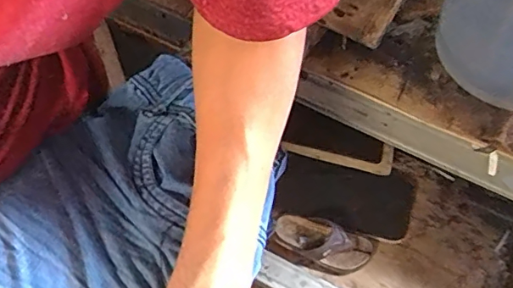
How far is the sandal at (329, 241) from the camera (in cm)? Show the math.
Edges: (272, 228), (372, 257)
Actual size ≈ 25.1 cm
Size in pixels = √((372 − 272)² + (257 − 228)²) = 104 px
Focal length ≈ 500 px
Depth = focal length × actual size ÷ size in pixels = 500 × 25.1 ÷ 104 = 120.7 cm
